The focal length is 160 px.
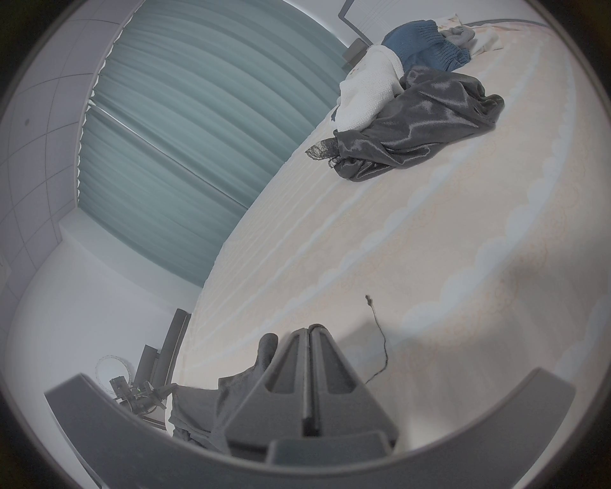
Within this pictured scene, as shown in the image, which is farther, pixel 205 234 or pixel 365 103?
pixel 205 234

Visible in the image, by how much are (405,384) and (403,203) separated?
139 mm

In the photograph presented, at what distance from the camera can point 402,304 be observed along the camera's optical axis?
0.315ft

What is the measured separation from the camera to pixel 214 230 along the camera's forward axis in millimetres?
1712

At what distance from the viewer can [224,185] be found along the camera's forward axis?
143.1 cm

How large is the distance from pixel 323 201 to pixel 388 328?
21.4 cm

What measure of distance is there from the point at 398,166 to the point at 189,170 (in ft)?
5.812

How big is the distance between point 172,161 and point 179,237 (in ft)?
2.968

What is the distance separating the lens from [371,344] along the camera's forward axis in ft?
0.316

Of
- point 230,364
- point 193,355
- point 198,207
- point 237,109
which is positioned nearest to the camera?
point 230,364

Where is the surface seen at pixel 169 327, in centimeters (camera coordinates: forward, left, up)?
(160.7, 175.0, -107.1)

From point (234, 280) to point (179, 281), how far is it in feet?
7.768

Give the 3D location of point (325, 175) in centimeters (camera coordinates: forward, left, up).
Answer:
(32.0, -4.1, 14.0)

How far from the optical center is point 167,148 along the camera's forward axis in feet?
3.687

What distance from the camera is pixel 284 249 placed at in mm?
290

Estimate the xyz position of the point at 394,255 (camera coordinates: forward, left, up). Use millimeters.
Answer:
(119, -70, -9)

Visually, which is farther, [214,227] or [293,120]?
[214,227]

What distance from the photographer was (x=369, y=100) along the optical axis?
0.558 ft

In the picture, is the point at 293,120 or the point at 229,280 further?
the point at 293,120

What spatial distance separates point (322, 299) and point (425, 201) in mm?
128

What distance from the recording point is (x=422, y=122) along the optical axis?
4.60 inches

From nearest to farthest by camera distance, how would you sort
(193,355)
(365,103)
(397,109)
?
(397,109) < (365,103) < (193,355)

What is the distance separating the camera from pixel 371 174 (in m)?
0.197
